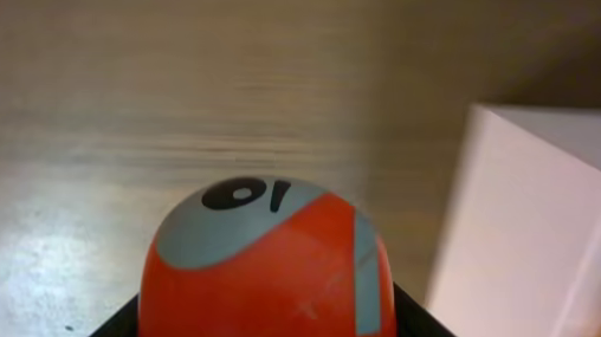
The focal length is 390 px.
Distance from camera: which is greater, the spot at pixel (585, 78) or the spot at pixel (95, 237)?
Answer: spot at pixel (95, 237)
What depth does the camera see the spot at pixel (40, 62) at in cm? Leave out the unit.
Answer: 20.8
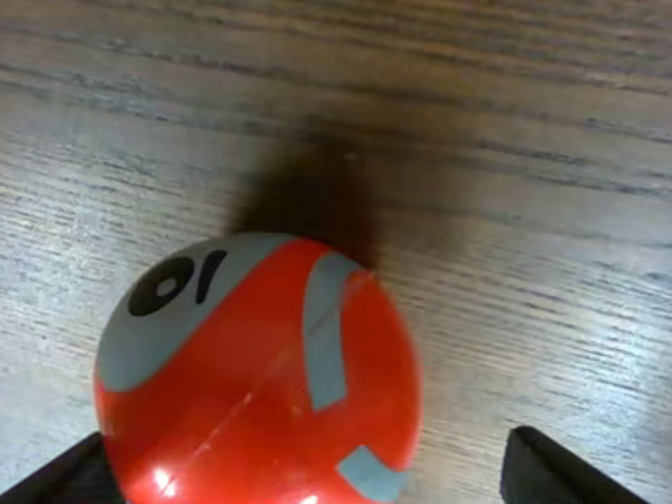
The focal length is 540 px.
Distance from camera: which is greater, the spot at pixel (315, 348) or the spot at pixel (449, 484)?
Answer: spot at pixel (449, 484)
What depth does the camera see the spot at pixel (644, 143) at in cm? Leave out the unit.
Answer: 9.5
